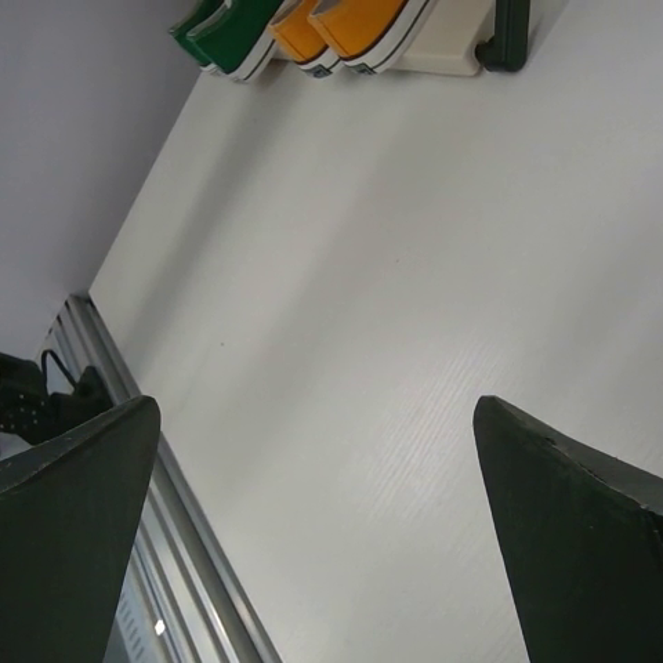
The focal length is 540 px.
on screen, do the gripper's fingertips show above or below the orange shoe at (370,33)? below
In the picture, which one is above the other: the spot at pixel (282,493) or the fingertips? the fingertips
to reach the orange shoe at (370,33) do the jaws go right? yes
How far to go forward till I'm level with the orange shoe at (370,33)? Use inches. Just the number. 15.4
